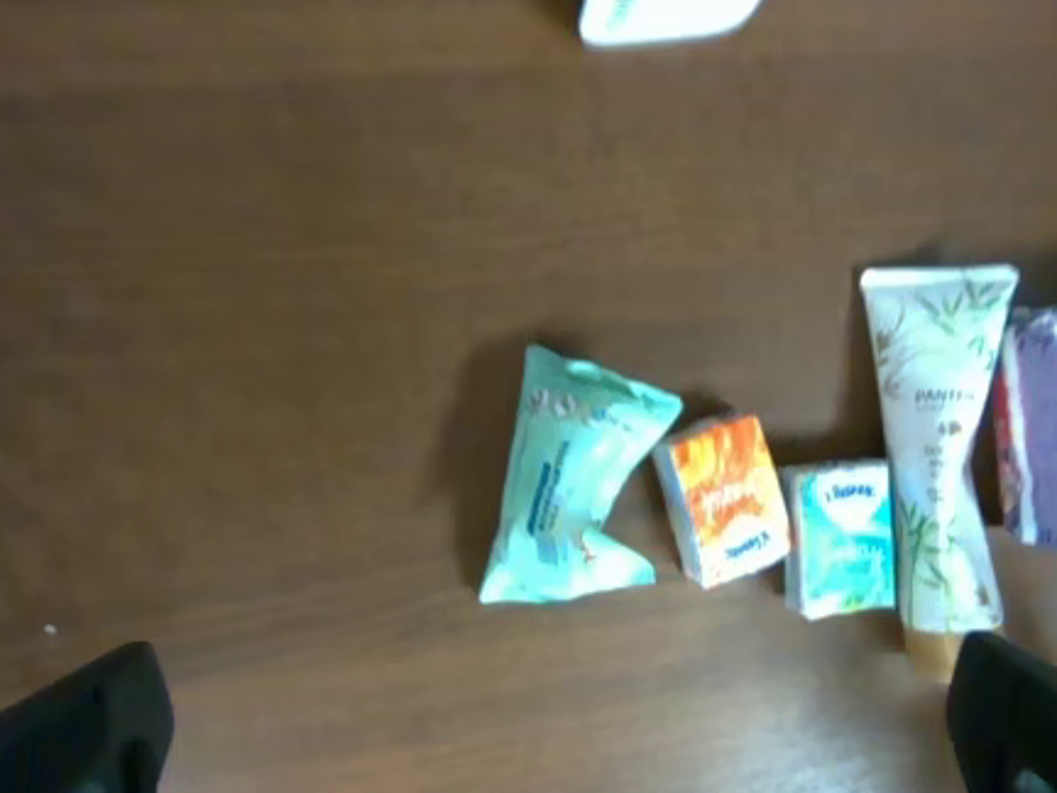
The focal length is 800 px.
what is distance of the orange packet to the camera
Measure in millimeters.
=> 388
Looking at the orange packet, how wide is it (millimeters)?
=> 57
